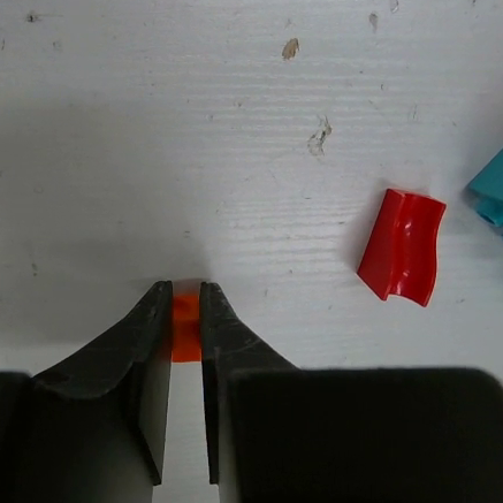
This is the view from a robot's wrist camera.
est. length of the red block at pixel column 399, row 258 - 32 millimeters.
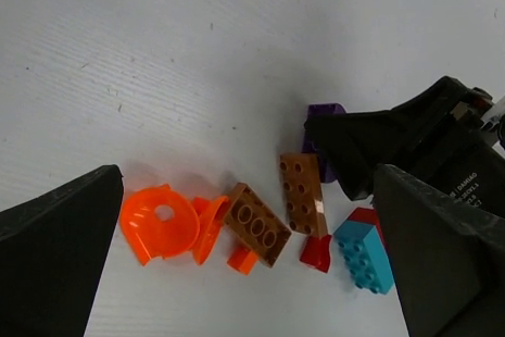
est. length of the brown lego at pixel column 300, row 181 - 64 millimeters.
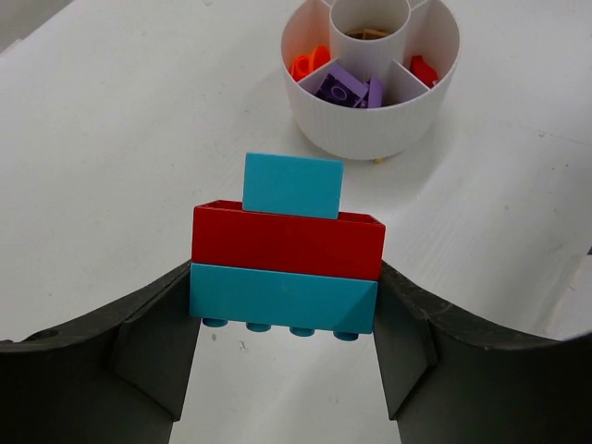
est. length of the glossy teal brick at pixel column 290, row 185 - 32 millimeters.
